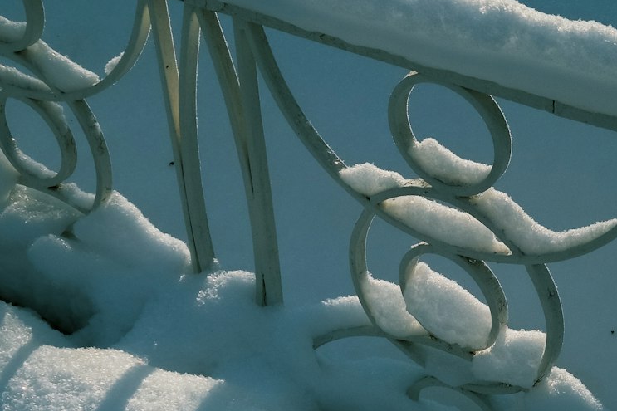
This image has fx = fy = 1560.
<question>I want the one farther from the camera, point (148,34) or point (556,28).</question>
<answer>point (148,34)</answer>
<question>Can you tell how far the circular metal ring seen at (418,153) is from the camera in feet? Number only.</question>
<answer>4.8</answer>
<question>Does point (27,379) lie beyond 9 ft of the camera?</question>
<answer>nope</answer>
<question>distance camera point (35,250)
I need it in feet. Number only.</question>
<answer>6.0</answer>
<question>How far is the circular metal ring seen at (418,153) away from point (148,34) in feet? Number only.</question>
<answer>1.0</answer>
